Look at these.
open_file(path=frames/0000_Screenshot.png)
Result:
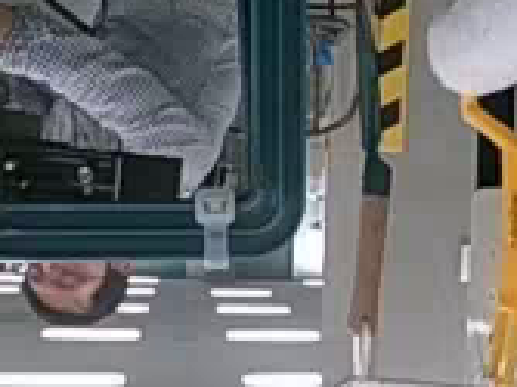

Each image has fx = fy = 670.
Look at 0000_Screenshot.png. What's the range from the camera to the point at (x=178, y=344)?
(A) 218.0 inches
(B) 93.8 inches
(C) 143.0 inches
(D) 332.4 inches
C
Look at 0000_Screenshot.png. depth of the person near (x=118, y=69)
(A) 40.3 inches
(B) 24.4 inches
A
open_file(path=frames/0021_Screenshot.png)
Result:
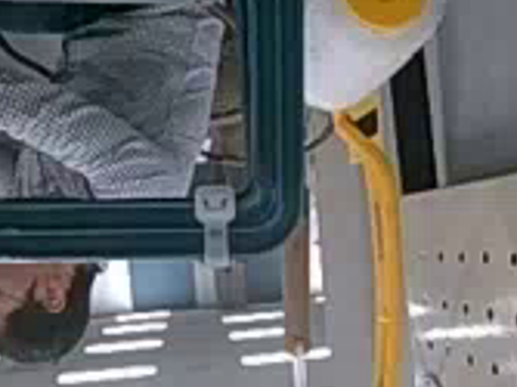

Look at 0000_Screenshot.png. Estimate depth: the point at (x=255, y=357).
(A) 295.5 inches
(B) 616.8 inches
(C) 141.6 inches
C
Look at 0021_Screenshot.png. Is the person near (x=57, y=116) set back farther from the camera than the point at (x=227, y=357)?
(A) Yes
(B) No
B
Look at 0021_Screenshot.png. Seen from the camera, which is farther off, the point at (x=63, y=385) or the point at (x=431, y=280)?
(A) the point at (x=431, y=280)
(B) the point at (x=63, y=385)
B
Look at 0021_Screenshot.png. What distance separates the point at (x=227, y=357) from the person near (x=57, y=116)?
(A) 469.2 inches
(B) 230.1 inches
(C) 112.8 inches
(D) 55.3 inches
C
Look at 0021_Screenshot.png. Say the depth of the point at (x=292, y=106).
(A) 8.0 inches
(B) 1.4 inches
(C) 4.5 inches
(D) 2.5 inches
C
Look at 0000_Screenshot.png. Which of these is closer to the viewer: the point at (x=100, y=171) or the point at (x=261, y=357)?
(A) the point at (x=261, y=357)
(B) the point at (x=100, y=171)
B
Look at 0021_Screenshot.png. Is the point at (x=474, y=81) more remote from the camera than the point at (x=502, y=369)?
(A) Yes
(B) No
A
